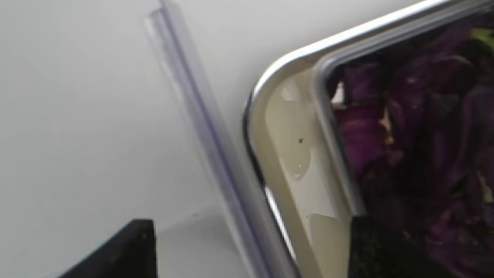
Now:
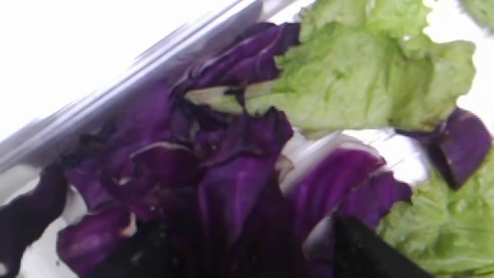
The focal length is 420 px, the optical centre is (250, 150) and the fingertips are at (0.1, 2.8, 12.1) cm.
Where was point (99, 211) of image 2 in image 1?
[362, 104]
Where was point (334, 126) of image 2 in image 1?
out of view
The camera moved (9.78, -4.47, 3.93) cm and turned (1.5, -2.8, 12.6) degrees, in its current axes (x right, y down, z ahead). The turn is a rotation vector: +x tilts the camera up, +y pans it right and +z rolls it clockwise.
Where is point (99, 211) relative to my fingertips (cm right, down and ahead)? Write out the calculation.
Match in image 1: (362, 104)
Lens distortion: small
Without the rotation = (362, 104) rotated by (-1.5, 2.8, -12.6) degrees = (372, 89)
Disparity in x = 372 - 99 = 273 px
Pixels from centre = 372 - 250 = 122 px
Depth = (focal length * move right - pixels from centre * move ahead) / disparity = (420 * 9.78 - 122 * 3.93) / 273 = (4107.6 - 479.46) / 273 = 3628.14 / 273 = 13.3 cm
Right of the camera = (x - centre x) * depth / focal length = (99 - 250) * 13.3 / 420 = -4.8 cm
Down from the camera = (y - centre y) * depth / focal length = (211 - 150) * 13.3 / 420 = 1.9 cm
From the fingertips = (right, down, depth) - fingertips = (-4.8, 1.9, 13.3) - (0.1, 2.8, 12.1) = (-4.9, -0.9, 1.2) cm
Would the fingertips close on that exact spot? maybe
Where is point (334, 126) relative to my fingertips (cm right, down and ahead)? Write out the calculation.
Match in image 1: out of view, so can't triangulate
Estimated depth ≈ 13.0 cm
Right of the camera = (x - centre x) * depth / focal length = (334 - 250) * 13.0 / 420 = 2.6 cm
Down from the camera = (y - centre y) * depth / focal length = (126 - 150) * 13.0 / 420 = -0.7 cm
From the fingertips = (right, down, depth) - fingertips = (2.6, -0.7, 13.0) - (0.1, 2.8, 12.1) = (2.5, -3.5, 0.9) cm
Would the fingertips close on that exact spot? no
